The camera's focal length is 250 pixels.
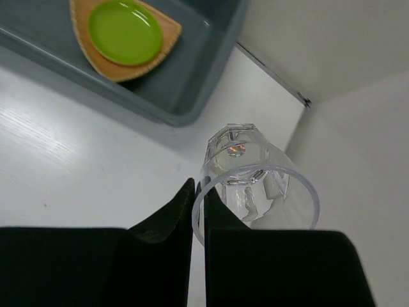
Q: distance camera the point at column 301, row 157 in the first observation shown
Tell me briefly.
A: I'd say 0.648 m.
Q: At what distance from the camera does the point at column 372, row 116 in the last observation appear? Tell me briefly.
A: That's 0.515 m.
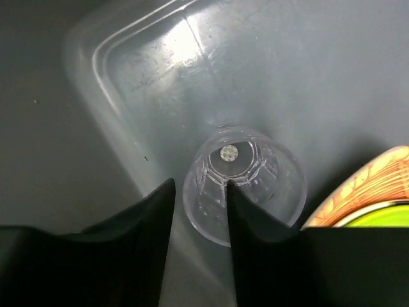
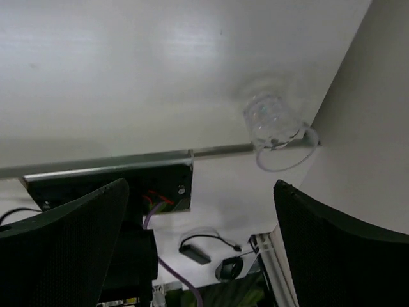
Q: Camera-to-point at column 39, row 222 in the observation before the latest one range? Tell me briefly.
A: Approximately 0.219 m.
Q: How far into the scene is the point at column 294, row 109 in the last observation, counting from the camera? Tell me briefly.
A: That's 0.307 m.
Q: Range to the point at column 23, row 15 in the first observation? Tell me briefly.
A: It's roughly 0.487 m from the lens.
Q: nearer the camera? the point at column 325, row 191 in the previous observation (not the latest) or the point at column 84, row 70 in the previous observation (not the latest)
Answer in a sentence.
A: It looks like the point at column 84, row 70 in the previous observation (not the latest) is nearer.
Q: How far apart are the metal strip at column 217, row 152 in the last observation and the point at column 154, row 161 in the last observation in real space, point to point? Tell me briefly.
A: That's roughly 0.083 m.
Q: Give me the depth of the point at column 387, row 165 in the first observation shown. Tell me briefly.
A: 0.420 m.
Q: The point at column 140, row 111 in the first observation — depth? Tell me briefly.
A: It's 0.530 m away.
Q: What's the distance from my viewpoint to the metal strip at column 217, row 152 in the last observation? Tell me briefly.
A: Estimated at 0.333 m.
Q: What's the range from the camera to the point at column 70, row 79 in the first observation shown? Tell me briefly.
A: 0.499 m.
